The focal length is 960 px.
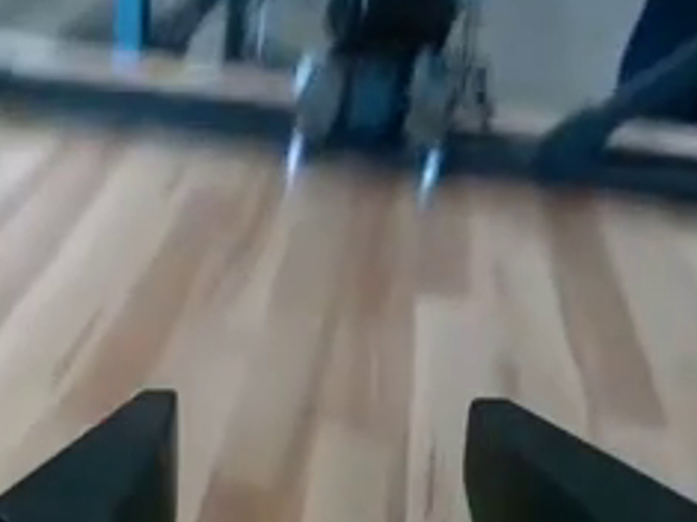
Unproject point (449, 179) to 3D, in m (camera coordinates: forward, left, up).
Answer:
(0.786, -0.079, 0.065)

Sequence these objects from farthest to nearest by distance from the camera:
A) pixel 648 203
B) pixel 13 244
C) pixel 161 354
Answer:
pixel 648 203 > pixel 13 244 > pixel 161 354

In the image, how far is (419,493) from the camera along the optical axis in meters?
0.444

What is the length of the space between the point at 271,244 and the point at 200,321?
11.5cm

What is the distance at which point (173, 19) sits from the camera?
203.9 cm

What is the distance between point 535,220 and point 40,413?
0.413 meters

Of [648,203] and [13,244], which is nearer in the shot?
[13,244]

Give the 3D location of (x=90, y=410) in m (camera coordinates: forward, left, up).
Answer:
(0.463, 0.128, -0.074)

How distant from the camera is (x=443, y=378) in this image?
53.2cm

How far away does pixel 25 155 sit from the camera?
0.727 metres

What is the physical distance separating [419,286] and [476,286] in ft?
0.125

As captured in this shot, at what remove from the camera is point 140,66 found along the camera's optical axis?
903mm

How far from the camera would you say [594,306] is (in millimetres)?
625

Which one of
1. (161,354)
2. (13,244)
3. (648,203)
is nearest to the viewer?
(161,354)

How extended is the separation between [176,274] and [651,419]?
28.6 cm

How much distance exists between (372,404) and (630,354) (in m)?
0.174

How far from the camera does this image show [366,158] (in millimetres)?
799

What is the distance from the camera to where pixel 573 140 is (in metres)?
0.786

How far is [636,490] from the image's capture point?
0.084 metres

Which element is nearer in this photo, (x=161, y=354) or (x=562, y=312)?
(x=161, y=354)

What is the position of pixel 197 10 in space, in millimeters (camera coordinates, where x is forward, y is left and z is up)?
(2170, 348, 569)
